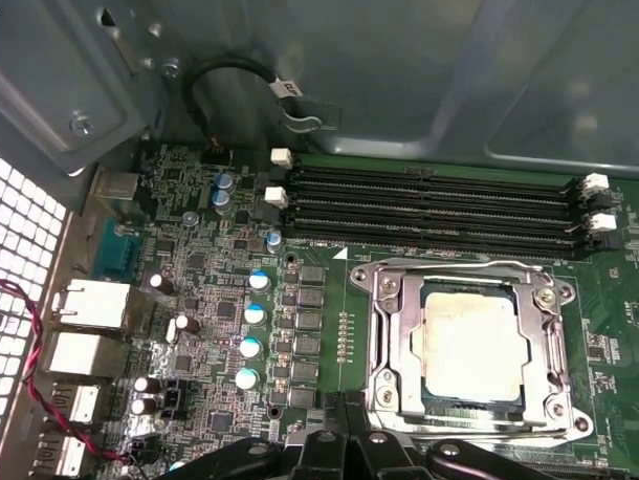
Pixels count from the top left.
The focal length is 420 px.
Distance of point (448,101) relative to the small square silvery-beige cpu seen at (469,343), in cm? 10.2 centimetres
Please report the distance between the lens and the small square silvery-beige cpu seen at (469,343). (in cm) 17.3 centimetres
Need depth of point (543,95) from the camera. (in cm) 16.6 centimetres
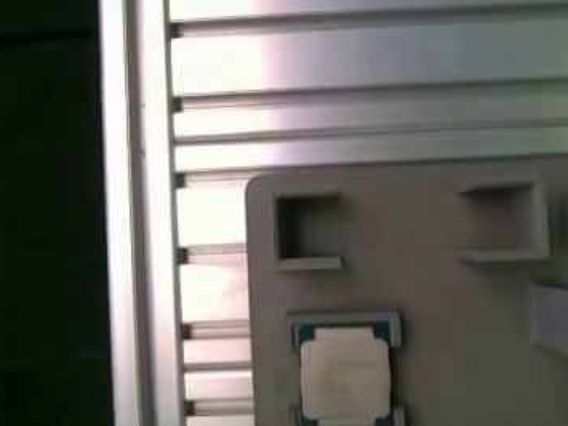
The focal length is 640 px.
Distance of the cpu seen at (344,378) relative to point (538,380), in cm? 10.0 centimetres
Please report the distance between the lens and the fixture seen at (442,252). (in cm) 32.0 centimetres
Need depth of the cpu seen at (344,378) from the camera. (in cm) 30.6 centimetres
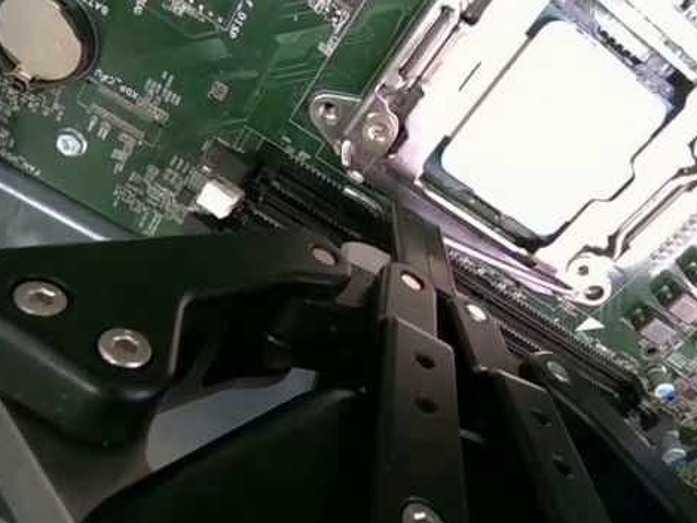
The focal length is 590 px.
Distance of point (465,11) relative to the cpu seen at (559,122), in cm? 3.5 centimetres
Please report the distance between the lens and the cpu seen at (559,122). (in cm) 14.1 centimetres
Need depth of point (587,180) from the camera. (in cm) 15.0 centimetres
